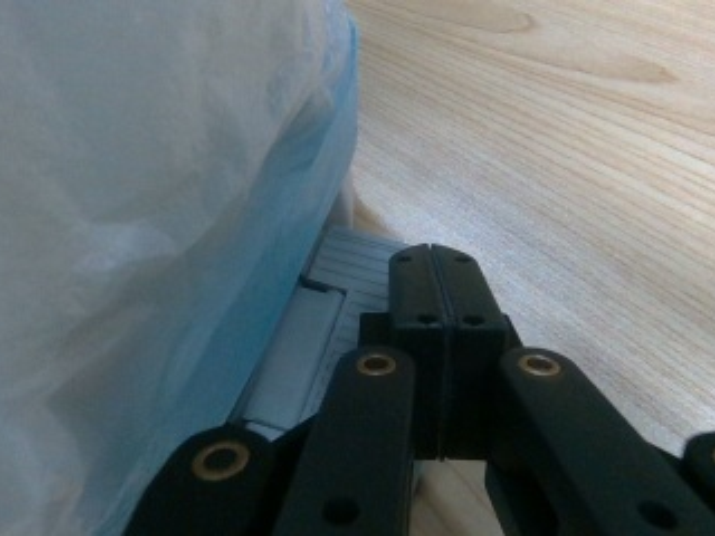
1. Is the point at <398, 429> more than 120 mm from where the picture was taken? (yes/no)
No
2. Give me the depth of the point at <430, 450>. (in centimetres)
7.9 cm or so.
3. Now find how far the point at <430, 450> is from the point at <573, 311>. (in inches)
Just about 2.3 in.
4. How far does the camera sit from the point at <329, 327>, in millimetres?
Around 92 mm.
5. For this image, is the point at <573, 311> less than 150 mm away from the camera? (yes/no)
Yes
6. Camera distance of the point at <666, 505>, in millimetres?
Its depth is about 46 mm.
